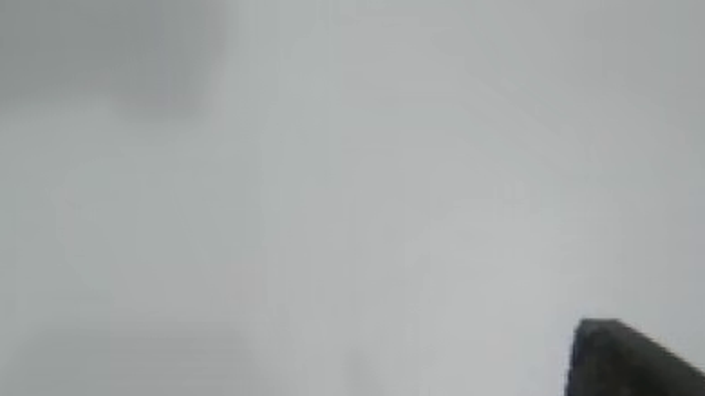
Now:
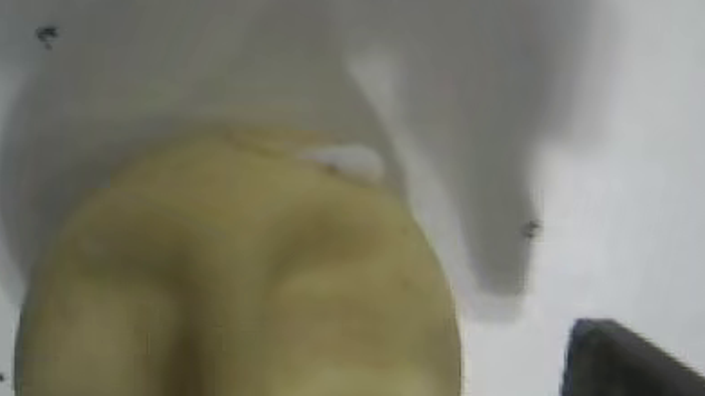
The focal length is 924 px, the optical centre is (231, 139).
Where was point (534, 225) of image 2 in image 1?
out of view
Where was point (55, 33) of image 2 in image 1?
out of view
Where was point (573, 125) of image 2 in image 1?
out of view
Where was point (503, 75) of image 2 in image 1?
out of view
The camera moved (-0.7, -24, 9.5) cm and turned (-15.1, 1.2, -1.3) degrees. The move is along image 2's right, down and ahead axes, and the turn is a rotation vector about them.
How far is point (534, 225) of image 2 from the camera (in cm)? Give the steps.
Match in image 1: out of view, so can't triangulate
Depth by eye ≈ 13.1 cm
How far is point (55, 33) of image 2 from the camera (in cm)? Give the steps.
Match in image 1: out of view, so can't triangulate
Depth by eye ≈ 12.3 cm
